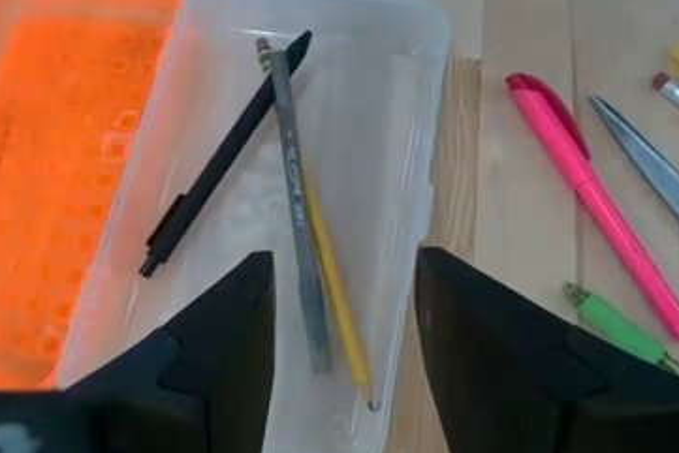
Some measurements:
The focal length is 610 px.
The gripper is, relative to the black pen seen at 189,203 in this image, on the right.
Relative to the gripper, the green pen seen at 602,314 is on the right.
The vertical direction in the picture that takes the black pen seen at 189,203 to the green pen seen at 602,314 is down.
